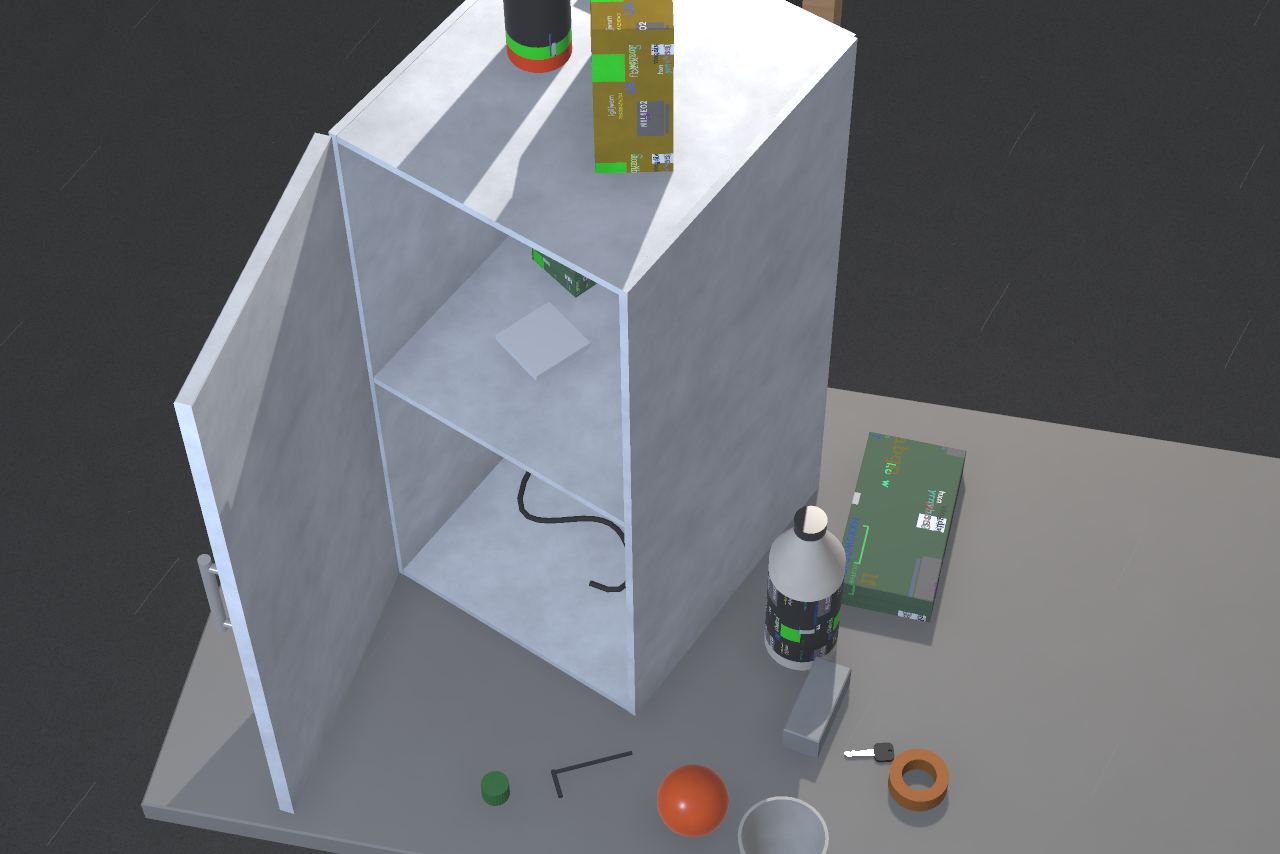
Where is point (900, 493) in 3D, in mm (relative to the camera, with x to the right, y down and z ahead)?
(254, 65, 2469)

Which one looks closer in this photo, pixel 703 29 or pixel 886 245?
pixel 703 29

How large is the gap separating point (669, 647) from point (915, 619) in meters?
0.248

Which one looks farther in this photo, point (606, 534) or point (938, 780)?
point (606, 534)

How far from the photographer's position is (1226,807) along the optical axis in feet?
7.571

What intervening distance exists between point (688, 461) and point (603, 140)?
35.8cm

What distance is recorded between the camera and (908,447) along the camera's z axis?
8.208 ft

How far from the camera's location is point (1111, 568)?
246.2cm

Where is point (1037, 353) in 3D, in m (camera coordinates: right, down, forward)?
(0.567, -0.105, 3.605)

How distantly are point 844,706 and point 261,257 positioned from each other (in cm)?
78.2

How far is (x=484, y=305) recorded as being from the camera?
225.6 centimetres

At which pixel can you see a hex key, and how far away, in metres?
(581, 765), 2.334 metres

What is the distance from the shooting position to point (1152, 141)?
151.36 inches

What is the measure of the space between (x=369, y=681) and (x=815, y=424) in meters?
0.489

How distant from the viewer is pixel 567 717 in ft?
7.770

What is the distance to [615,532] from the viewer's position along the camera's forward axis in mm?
2482

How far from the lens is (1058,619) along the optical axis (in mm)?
2428

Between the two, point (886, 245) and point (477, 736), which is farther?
point (886, 245)
